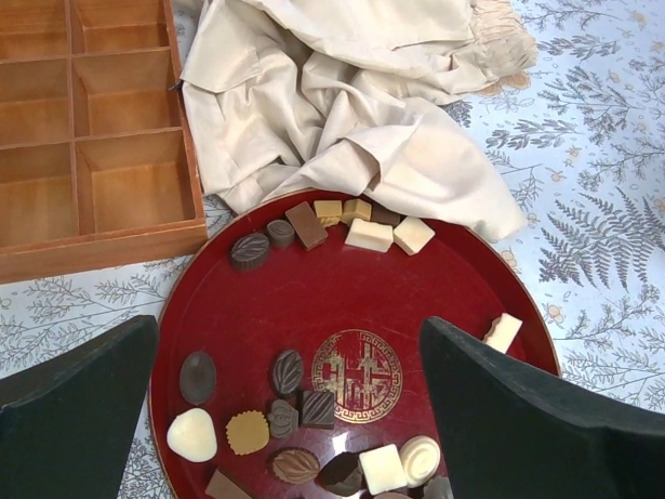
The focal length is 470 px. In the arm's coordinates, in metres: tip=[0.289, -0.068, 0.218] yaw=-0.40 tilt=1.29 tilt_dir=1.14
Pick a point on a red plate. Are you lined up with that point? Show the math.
Red plate: at (345, 298)
Where the gripper would land, going straight down: (264, 405)
Offset right in the image ≈ 0.063 m
Offset up in the image ≈ 0.083 m
Image right, in the arm's axes = (cos(yaw), sin(yaw)) = (cos(-0.40), sin(-0.40)) = (0.921, -0.389)
Image up, in the arm's axes = (-sin(yaw), cos(yaw)) = (0.389, 0.921)
Move = offset right * image right + offset up * image up = 0.063 * (0.921, -0.389) + 0.083 * (0.389, 0.921) = (0.090, 0.052) m
Target = tip + move = (0.289, -0.068) + (0.090, 0.052) = (0.379, -0.016) m
Length of the move = sqrt(0.090^2 + 0.052^2) = 0.104 m
Lined up (within 0.02 m)? 0.104 >= 0.02, so no
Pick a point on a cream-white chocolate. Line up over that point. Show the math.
Cream-white chocolate: at (380, 460)
Where the gripper would land, going straight down: (264, 405)
Offset right in the image ≈ 0.079 m
Offset up in the image ≈ -0.037 m
Image right, in the arm's axes = (cos(yaw), sin(yaw)) = (cos(-0.40), sin(-0.40)) = (0.921, -0.389)
Image up, in the arm's axes = (-sin(yaw), cos(yaw)) = (0.389, 0.921)
Move = offset right * image right + offset up * image up = 0.079 * (0.921, -0.389) + (-0.037) * (0.389, 0.921) = (0.058, -0.065) m
Target = tip + move = (0.289, -0.068) + (0.058, -0.065) = (0.347, -0.133) m
Length of the move = sqrt(0.058^2 + (-0.065)^2) = 0.087 m
Lined up already (within 0.02 m)? 0.087 >= 0.02, so no
